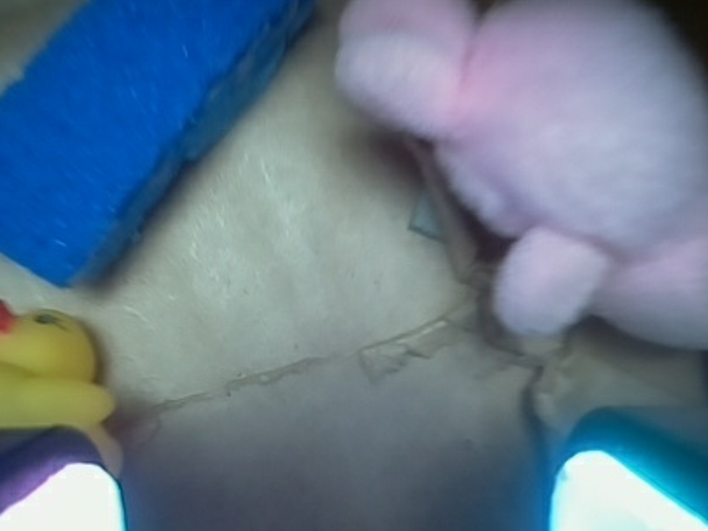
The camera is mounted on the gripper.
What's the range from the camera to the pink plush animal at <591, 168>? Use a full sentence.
The pink plush animal at <591, 168> sits 2.9 inches from the camera.
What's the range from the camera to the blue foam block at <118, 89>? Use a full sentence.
The blue foam block at <118, 89> sits 3.6 inches from the camera.
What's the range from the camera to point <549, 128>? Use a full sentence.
Point <549, 128> sits 2.9 inches from the camera.
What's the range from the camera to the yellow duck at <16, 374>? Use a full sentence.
The yellow duck at <16, 374> sits 3.2 inches from the camera.
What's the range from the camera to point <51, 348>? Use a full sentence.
Point <51, 348> sits 3.4 inches from the camera.
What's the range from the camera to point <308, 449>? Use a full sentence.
Point <308, 449> sits 4.2 inches from the camera.
